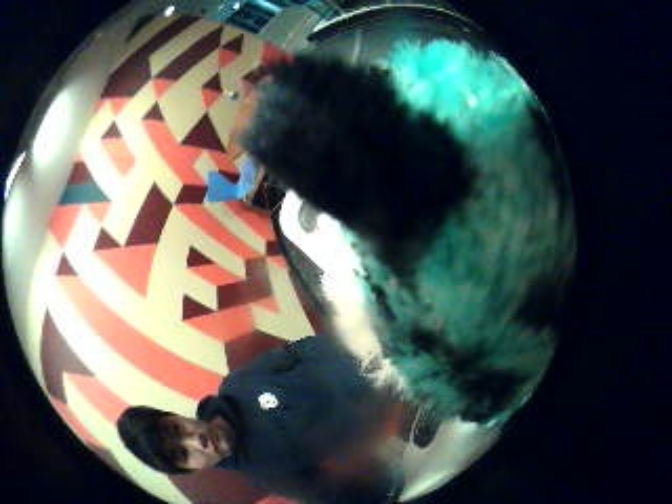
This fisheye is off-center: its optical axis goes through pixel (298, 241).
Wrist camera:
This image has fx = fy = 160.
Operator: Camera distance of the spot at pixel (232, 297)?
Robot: about 51.6in
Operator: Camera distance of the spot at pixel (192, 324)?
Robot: about 36.9in
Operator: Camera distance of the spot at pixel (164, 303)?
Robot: about 36.2in
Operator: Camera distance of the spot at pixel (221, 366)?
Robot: about 32.1in
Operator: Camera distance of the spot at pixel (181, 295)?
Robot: about 41.5in
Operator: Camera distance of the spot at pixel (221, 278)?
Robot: about 55.1in
